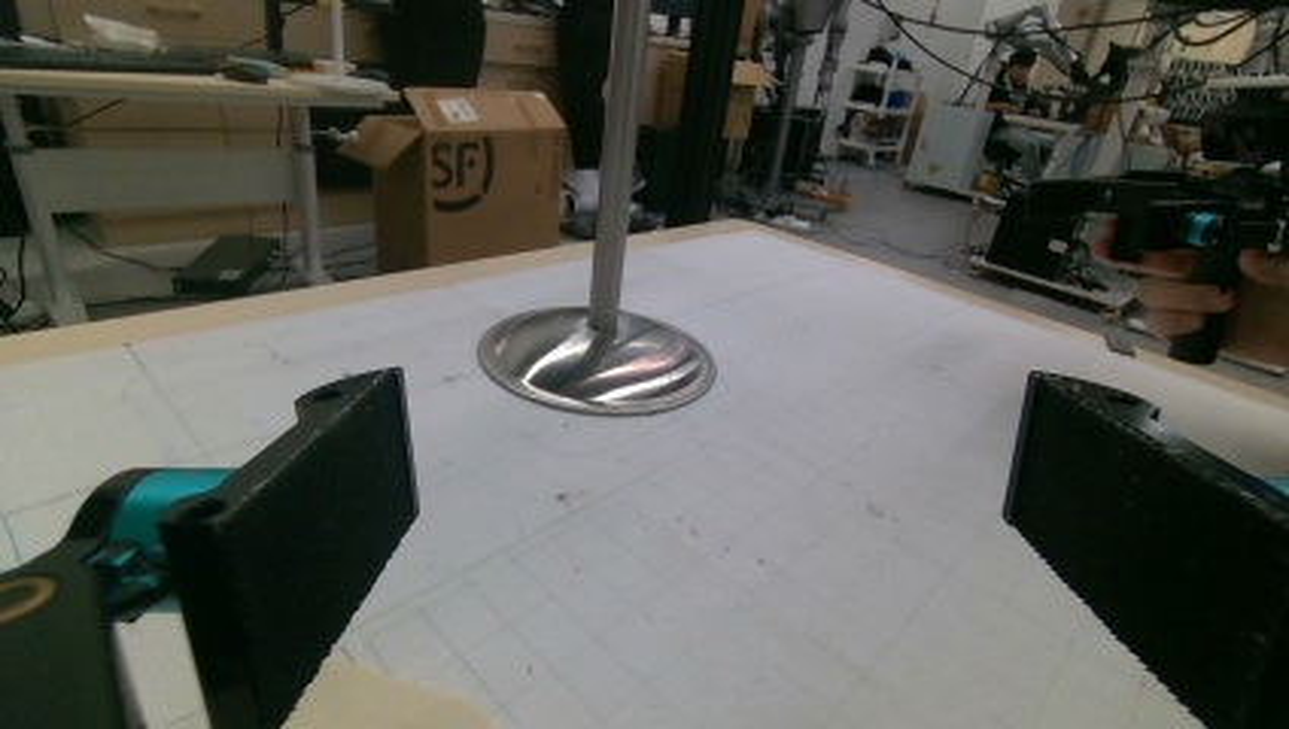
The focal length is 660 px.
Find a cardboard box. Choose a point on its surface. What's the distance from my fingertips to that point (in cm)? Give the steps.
Where the fingertips would meet: at (700, 408), depth ≈ 11.4 cm
Cardboard box: at (466, 159), depth ≈ 187.5 cm
Ahead = object depth - fingertip depth = 187.5 - 11.4 = 176.1 cm
Right of the fingertips ≈ -51.7 cm
Down from the fingertips ≈ -59.2 cm
Straight-line distance = √(ahead² + right² + down²) = √(176.1² + (-51.7)² + (-59.2)²) = 192.8 cm
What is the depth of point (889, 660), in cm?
23.4
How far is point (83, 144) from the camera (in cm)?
181.5
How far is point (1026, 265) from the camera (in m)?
2.943
